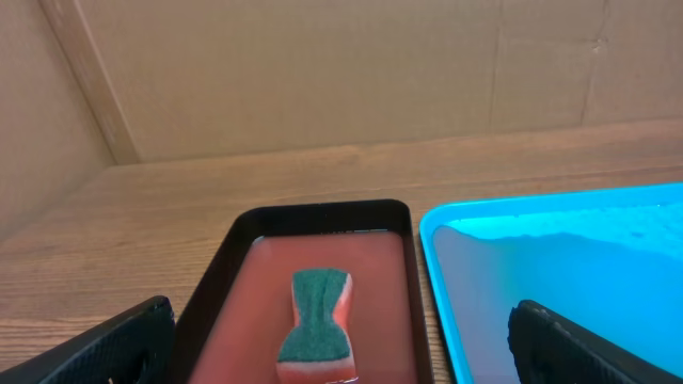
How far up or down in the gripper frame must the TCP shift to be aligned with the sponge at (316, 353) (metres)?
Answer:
Down by 0.133 m.
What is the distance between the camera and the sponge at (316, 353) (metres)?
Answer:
~0.239 m.
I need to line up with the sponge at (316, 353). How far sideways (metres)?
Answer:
Left by 0.019 m.
